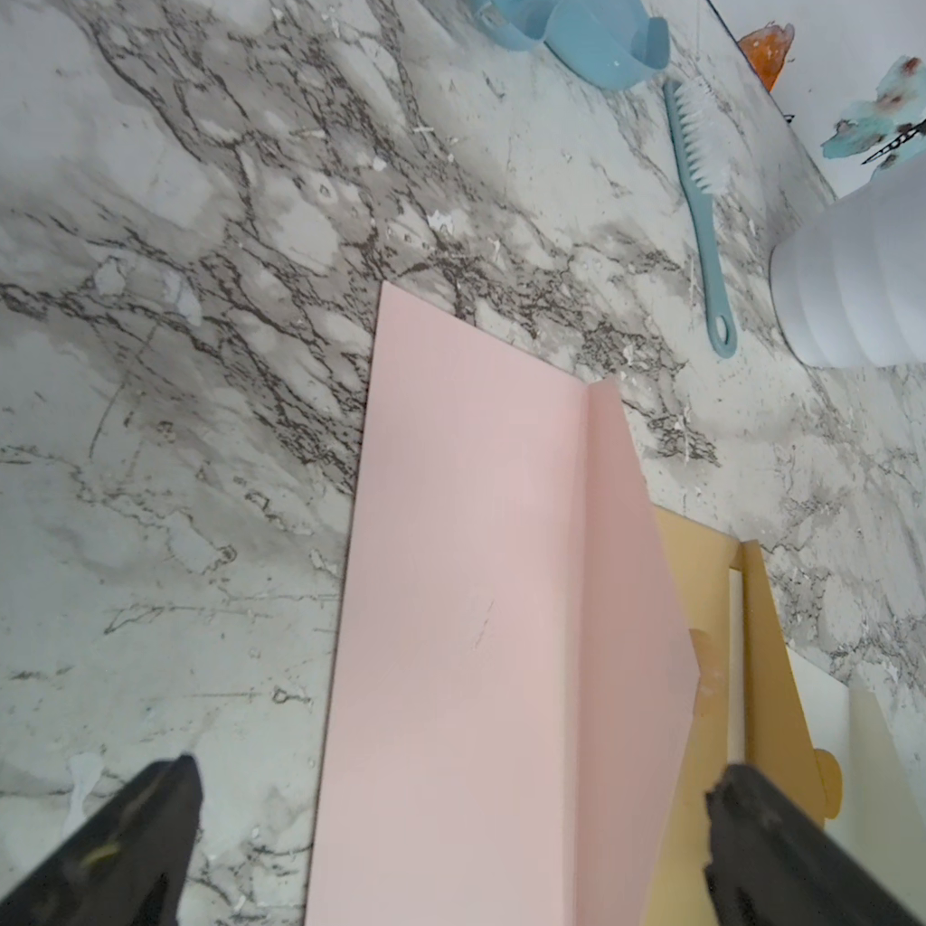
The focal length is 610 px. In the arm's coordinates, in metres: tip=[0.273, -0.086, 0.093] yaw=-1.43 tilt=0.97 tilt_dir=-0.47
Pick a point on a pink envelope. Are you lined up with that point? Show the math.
Pink envelope: at (518, 659)
Spot straight below the gripper: (240, 722)
Error right in the picture ≈ 0.102 m
Error up in the picture ≈ 0.011 m
Picture right, in the arm's axes = (cos(yaw), sin(yaw)) = (cos(-1.43), sin(-1.43)) = (0.140, -0.990)
Picture up, in the arm's axes = (-sin(yaw), cos(yaw)) = (0.990, 0.140)
Move = error right × picture right + error up × picture up = 0.102 × (0.140, -0.990) + 0.011 × (0.990, 0.140) = (0.025, -0.099) m
Goal = tip + move = (0.273, -0.086) + (0.025, -0.099) = (0.298, -0.185) m
Distance to move = √(0.025² + (-0.099)²) = 0.102 m
Lined up (within 0.02 m)? 0.102 ≥ 0.02, so no
